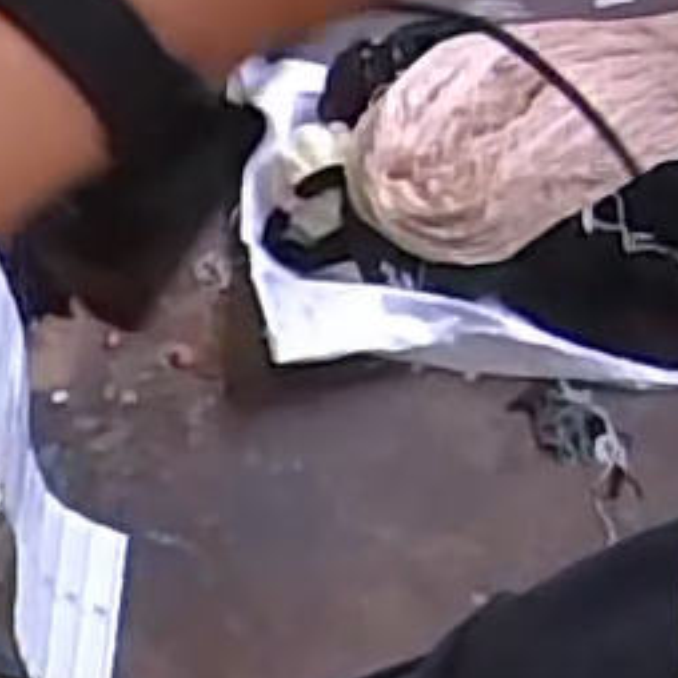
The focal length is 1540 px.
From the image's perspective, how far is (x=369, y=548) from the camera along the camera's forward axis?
1.29 m

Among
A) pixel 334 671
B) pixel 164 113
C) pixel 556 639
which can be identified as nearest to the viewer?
pixel 164 113

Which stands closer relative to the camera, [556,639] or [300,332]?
[556,639]

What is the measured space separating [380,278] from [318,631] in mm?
341

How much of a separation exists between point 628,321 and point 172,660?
0.50 meters

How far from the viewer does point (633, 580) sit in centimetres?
61.2

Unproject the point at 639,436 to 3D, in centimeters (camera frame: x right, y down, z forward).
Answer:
(26.1, 8.5, 133.0)

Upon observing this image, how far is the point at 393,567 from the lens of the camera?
4.204ft

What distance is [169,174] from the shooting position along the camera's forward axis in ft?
1.34

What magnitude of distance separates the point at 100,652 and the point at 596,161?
31.51 inches

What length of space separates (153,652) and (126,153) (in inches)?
34.68

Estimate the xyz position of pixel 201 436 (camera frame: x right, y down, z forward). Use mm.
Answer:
(-119, 84, 1357)

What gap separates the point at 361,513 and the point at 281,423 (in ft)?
0.38

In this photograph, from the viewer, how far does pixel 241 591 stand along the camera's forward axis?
1.27 metres

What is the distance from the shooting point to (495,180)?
139.3cm

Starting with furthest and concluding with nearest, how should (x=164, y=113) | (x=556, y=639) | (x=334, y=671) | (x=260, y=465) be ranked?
1. (x=260, y=465)
2. (x=334, y=671)
3. (x=556, y=639)
4. (x=164, y=113)

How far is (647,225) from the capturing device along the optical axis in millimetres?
1397

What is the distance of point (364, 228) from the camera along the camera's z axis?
1441mm

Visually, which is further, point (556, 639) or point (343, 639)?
point (343, 639)

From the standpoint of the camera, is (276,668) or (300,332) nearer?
(276,668)

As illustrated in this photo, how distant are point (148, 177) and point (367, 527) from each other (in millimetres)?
925

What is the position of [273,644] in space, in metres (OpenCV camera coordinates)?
(-0.051, 0.241, 1.240)

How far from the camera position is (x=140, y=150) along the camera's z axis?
403 mm
